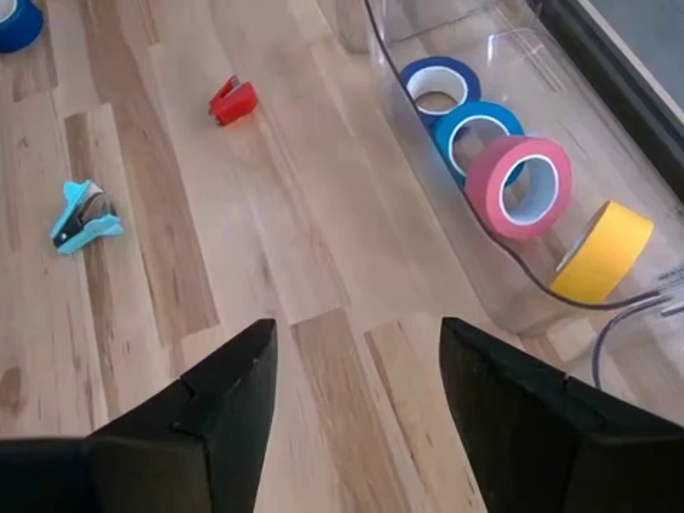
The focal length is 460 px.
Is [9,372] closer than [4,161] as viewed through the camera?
Yes

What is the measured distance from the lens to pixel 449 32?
1.293 feet

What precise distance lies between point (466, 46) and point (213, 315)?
0.970 ft

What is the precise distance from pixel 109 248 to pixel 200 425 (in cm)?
32.7

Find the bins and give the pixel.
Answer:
(505, 308)

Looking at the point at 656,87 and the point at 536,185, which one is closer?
the point at 536,185

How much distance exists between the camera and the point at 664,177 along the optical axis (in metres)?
0.323

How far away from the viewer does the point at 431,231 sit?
1.077 ft

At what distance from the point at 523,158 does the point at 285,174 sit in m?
0.169

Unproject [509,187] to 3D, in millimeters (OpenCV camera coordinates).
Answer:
(108, -45, 305)

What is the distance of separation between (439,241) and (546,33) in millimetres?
206

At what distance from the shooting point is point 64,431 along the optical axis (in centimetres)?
29.6

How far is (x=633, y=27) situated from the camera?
0.367 m

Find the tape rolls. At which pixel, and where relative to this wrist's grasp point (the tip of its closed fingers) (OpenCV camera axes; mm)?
(519, 185), offset (109, -64, 197)

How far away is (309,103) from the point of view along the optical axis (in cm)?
38.0

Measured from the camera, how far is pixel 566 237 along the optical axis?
1.036 ft

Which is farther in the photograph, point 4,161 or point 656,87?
point 4,161

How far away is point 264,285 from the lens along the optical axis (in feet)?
1.060

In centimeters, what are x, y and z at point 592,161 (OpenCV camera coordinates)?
(17.6, -6.7, 33.5)
